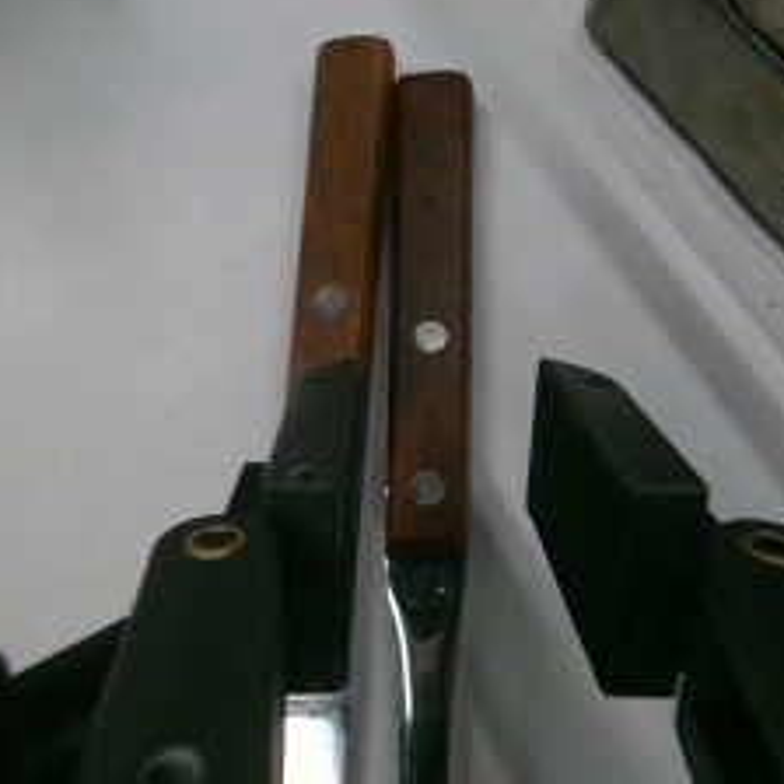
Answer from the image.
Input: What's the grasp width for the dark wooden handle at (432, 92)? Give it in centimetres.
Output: 1.3 centimetres
